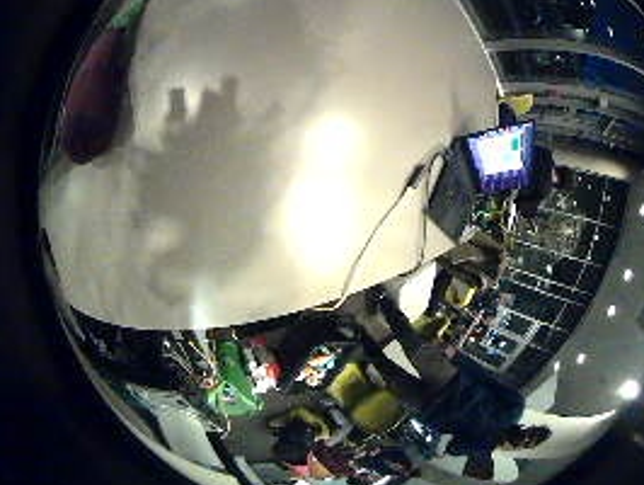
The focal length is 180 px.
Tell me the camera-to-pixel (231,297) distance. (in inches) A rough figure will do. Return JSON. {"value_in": 10}
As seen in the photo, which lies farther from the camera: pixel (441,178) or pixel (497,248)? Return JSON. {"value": "pixel (497,248)"}
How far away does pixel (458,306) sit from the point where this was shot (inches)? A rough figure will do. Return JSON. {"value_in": 104}
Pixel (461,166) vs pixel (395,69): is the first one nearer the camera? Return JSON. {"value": false}
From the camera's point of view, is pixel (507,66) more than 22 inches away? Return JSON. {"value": true}
